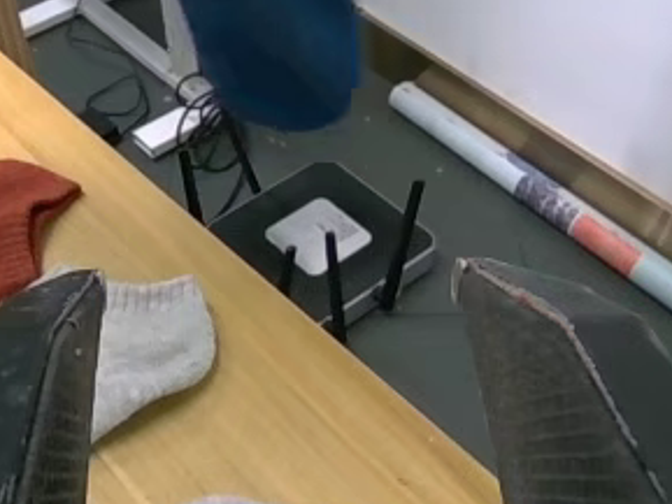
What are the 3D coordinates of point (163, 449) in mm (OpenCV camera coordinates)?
(-62, 71, 330)

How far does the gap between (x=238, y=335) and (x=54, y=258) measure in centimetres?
9.5

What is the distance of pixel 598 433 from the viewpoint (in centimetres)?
7.4

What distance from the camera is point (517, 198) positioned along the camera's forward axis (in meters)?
1.322

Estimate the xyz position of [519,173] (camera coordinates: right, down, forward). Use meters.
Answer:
(0.249, -0.111, 1.305)

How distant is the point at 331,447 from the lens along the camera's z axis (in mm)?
331

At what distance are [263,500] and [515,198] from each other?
106.2 cm

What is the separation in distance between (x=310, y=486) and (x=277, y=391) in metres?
0.041

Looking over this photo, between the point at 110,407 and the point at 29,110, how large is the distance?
0.667 feet

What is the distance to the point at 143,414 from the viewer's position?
340 mm

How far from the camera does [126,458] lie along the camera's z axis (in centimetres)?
32.7

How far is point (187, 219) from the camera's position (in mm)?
411

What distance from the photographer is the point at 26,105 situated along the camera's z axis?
472 millimetres

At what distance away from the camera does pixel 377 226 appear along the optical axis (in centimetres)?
121.9

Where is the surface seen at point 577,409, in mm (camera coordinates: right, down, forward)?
(19, 13, 78)

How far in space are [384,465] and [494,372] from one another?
0.770 feet

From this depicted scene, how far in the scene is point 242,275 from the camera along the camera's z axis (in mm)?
387
